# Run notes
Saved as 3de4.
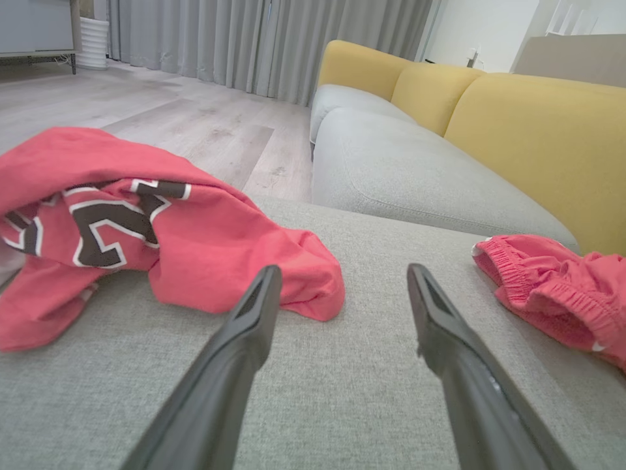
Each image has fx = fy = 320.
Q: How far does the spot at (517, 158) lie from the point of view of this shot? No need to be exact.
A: roughly 987 mm
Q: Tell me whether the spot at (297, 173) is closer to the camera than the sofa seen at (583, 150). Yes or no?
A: no
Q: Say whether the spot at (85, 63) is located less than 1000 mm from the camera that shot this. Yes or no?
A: no
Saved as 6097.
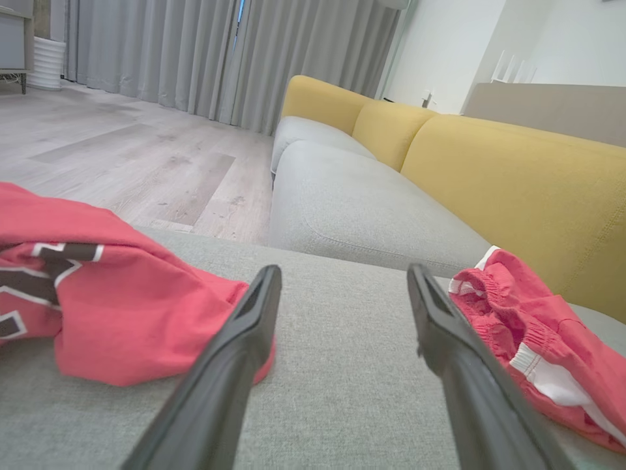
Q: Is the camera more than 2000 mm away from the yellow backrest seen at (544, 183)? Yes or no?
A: no
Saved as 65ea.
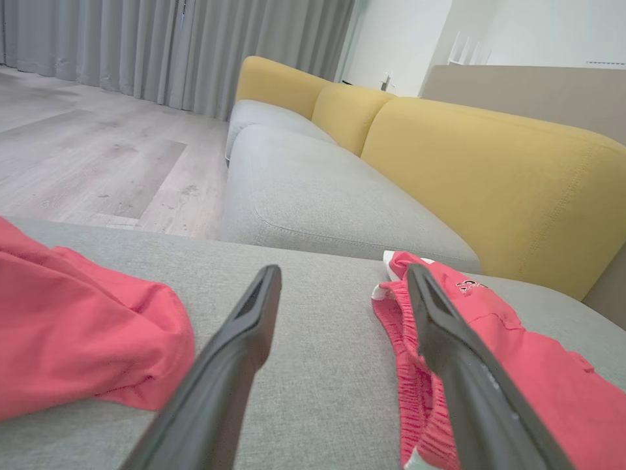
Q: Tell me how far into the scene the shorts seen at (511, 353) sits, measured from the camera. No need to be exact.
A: roughly 253 mm
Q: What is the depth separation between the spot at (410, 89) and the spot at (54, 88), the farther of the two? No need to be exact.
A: roughly 654 mm
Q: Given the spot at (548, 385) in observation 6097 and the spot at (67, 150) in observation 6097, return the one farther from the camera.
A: the spot at (67, 150) in observation 6097
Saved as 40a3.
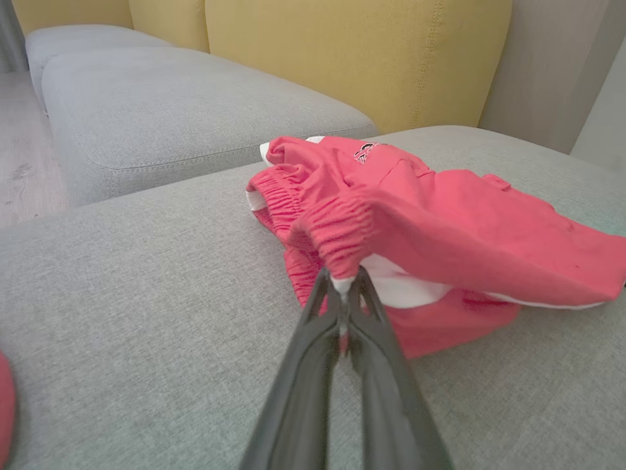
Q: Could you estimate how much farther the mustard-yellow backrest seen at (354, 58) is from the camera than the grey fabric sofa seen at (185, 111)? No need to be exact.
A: roughly 194 mm
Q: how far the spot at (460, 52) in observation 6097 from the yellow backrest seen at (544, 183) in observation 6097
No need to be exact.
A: roughly 1519 mm
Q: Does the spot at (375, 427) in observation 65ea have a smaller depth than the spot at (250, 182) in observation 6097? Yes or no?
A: yes
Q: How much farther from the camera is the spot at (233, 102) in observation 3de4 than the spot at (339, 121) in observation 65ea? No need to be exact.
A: 753 mm
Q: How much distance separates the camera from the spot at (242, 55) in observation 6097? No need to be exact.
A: roughly 3207 mm
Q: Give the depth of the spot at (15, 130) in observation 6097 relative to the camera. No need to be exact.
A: roughly 1594 mm
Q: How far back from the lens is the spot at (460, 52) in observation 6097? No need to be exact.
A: roughly 1895 mm
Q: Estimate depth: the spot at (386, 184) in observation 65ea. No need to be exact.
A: roughly 1026 mm
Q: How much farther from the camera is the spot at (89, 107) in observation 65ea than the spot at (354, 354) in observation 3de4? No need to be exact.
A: 2113 mm
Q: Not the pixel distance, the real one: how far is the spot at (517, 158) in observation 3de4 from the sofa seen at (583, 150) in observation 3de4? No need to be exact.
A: roughly 247 mm
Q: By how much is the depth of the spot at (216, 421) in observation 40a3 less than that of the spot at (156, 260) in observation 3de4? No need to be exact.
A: 76 mm
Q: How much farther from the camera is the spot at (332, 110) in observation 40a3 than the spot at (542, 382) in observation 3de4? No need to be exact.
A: 476 mm
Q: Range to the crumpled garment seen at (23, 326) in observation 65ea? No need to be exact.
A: roughly 161 mm
